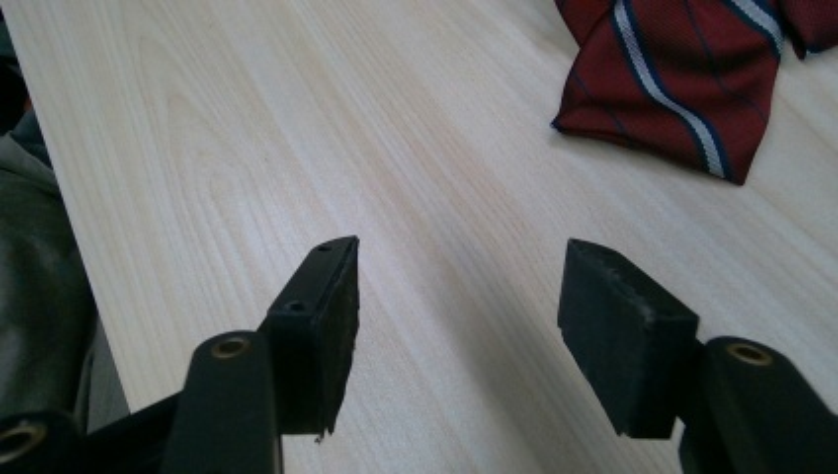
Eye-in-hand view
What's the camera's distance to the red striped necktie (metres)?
0.139 m
